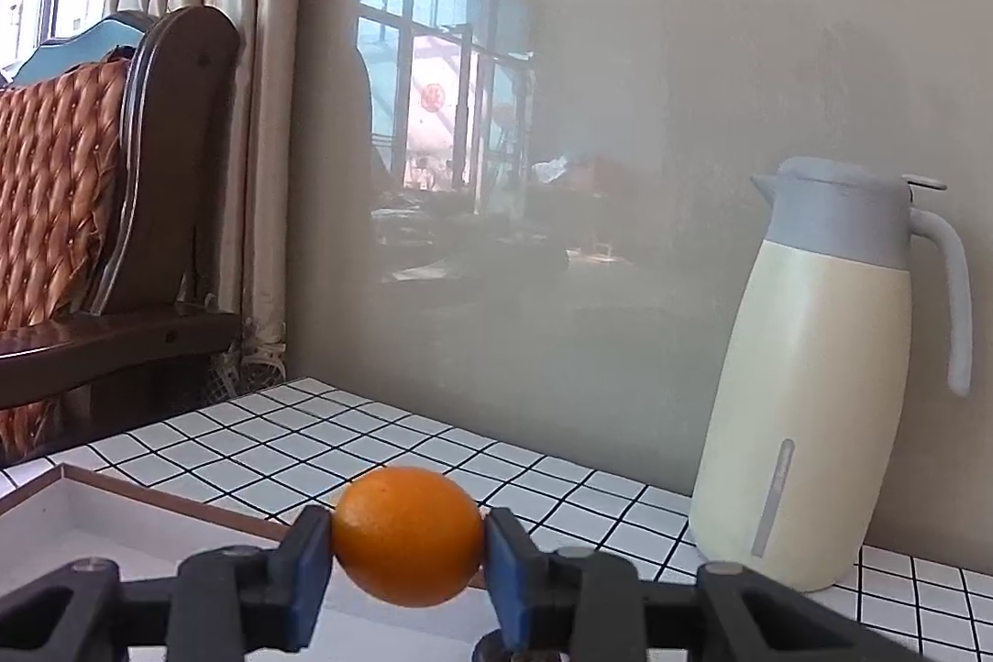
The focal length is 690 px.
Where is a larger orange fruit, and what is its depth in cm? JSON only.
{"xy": [407, 531], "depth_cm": 12.9}
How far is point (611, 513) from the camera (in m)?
0.489
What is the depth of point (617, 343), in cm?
57.2
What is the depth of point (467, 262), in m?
0.647
